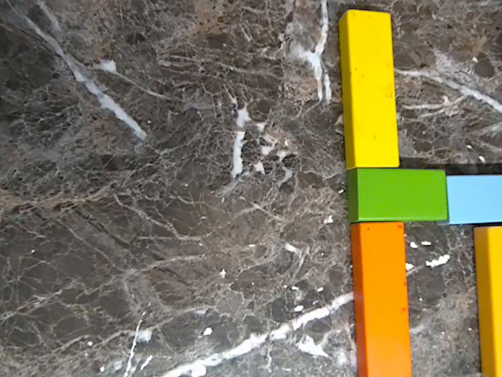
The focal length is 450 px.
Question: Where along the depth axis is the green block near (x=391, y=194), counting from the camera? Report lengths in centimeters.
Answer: Approximately 26.9 cm.

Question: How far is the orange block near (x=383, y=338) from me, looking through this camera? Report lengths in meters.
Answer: It's roughly 0.262 m from the lens.

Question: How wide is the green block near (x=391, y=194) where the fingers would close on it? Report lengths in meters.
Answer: I'd estimate 0.030 m.

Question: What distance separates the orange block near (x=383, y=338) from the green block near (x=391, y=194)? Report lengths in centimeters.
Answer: approx 7.9 cm

